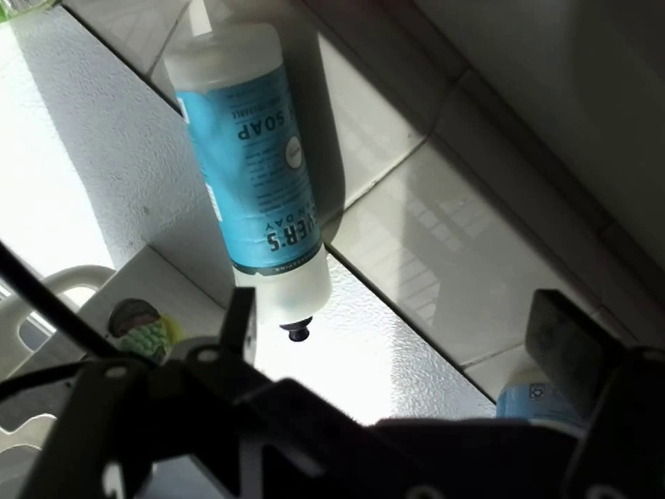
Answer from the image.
camera range to the spot at (x=282, y=36) ... 0.282 metres
true distance the spot at (x=181, y=245) to the spot at (x=450, y=37) ... 0.252 metres
larger camera distance the spot at (x=398, y=38) or the spot at (x=181, y=245) ... the spot at (x=181, y=245)
the spot at (x=162, y=357) / the spot at (x=173, y=30) distance ... 0.232 metres
viewer distance to the spot at (x=173, y=30) ... 0.298 metres
viewer distance to the spot at (x=450, y=37) ... 0.335 metres
distance camera to the spot at (x=162, y=357) ... 0.380 metres
estimated depth of the spot at (x=651, y=46) ... 0.310 metres
